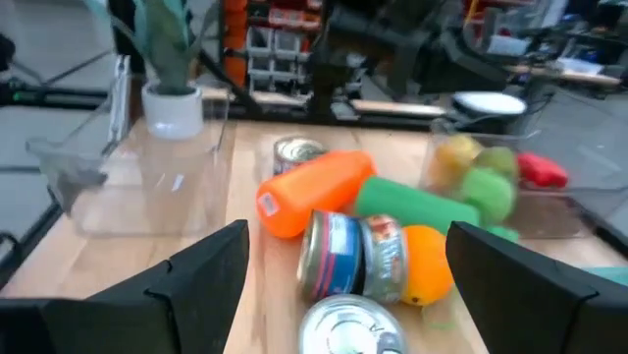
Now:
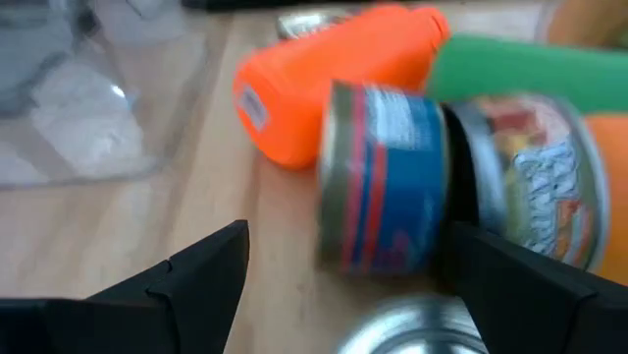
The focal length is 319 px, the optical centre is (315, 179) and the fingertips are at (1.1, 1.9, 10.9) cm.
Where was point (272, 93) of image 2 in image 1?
[281, 201]
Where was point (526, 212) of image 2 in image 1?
[381, 261]
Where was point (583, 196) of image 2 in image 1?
[399, 256]
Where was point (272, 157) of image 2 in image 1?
[275, 233]
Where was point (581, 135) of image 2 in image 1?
[400, 234]
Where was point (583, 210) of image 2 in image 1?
[399, 261]
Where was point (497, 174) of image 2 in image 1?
[371, 249]
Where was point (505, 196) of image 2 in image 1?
[374, 256]
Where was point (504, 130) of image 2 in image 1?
[376, 231]
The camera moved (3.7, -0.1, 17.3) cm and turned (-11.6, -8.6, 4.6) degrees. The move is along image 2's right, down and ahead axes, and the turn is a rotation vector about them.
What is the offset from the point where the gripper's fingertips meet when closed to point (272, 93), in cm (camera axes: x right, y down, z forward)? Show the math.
Same point in image 1: (281, 201)
Lens distortion: small
Without the rotation = (281, 201) rotated by (11.6, 8.6, -4.6) degrees = (328, 137)
Parallax in x = 328 − 272 = 56 px
Pixels from centre = 328 − 315 = 13 px
Depth = (focal length × move right − pixels from centre × move ahead) ÷ parallax = (319 × 3.7 − 13 × 17.3) ÷ 56 = (1180.3 − 224.9) ÷ 56 = 955.4 ÷ 56 = 17.1 cm
Right of the camera = (x − centre x) × depth ÷ focal length = (272 − 315) × 17.1 ÷ 319 = -2.3 cm
Down from the camera = (y − centre y) × depth ÷ focal length = (93 − 179) × 17.1 ÷ 319 = -4.6 cm
Offset = (right, down, depth) − fingertips = (-2.3, -4.6, 17.1) − (1.1, 1.9, 10.9) = (-3.4, -6.5, 6.2) cm
Between the fingers? no
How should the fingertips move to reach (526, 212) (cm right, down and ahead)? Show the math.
Same point in image 1: (381, 261)
Lens distortion: small
Without the rotation = (381, 261) rotated by (11.6, 8.6, -4.6) degrees = (434, 189)
Parallax in x = 434 − 526 = -92 px
Pixels from centre = 434 − 315 = 119 px
Depth = (focal length × move right − pixels from centre × move ahead) ÷ parallax = (319 × 3.7 − 119 × 17.3) ÷ (-92) = (1180.3 − 2058.7) ÷ (-92) = -878.4 ÷ (-92) = 9.5 cm
Right of the camera = (x − centre x) × depth ÷ focal length = (526 − 315) × 9.5 ÷ 319 = 6.3 cm
Down from the camera = (y − centre y) × depth ÷ focal length = (212 − 179) × 9.5 ÷ 319 = 1.0 cm
Offset = (right, down, depth) − fingertips = (6.3, 1.0, 9.5) − (1.1, 1.9, 10.9) = (5.2, -0.9, -1.4) cm
Between the fingers? no
